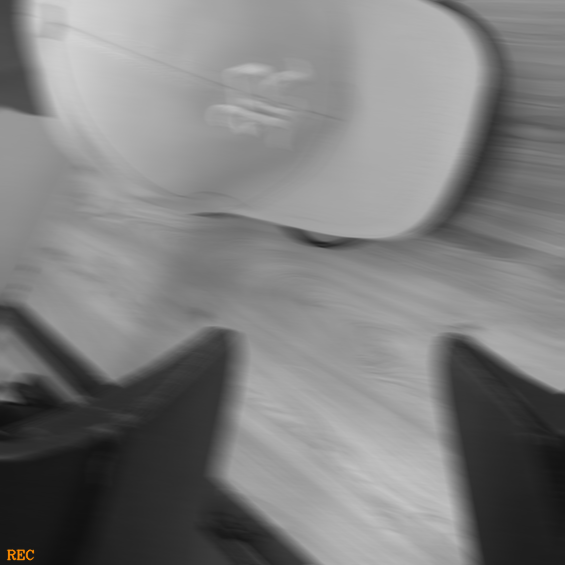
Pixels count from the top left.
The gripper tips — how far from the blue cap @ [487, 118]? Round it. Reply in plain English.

The blue cap @ [487, 118] is located 20 cm from the end effector's fingertips.

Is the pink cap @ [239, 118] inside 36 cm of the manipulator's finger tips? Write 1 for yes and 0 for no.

1

